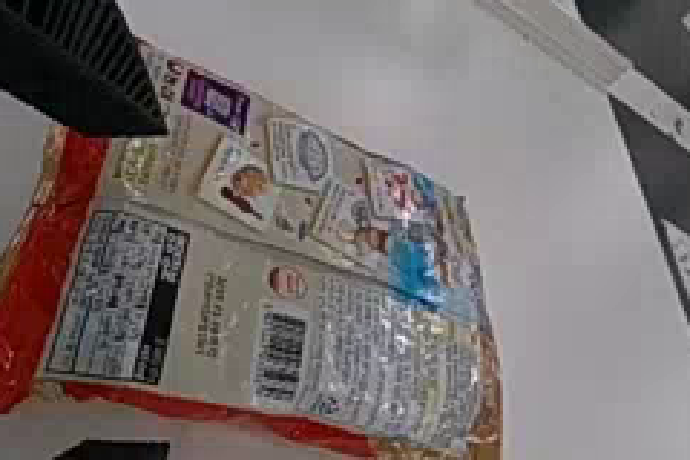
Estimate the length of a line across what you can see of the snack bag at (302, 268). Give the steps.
Real size ≈ 20.1 cm
Edges: (20, 228), (481, 294)
Size in the image = √((481 − 20)² + (294 − 228)²) = 466 px
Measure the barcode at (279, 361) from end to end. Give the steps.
Real size ≈ 3.5 cm
Edges: (273, 404), (286, 313)
Size in the image = √((286 − 273)² + (404 − 313)²) = 92 px
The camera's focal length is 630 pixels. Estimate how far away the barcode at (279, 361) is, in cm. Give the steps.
Depth = focal length × real size / size in the image = 630 × 3.5 / 92 = 24.0 cm
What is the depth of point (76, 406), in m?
0.22
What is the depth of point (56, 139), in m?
0.24
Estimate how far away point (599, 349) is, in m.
0.45
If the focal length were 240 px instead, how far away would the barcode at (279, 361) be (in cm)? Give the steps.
Depth = focal length × real size / size in the image = 240 × 3.5 / 92 = 9.1 cm
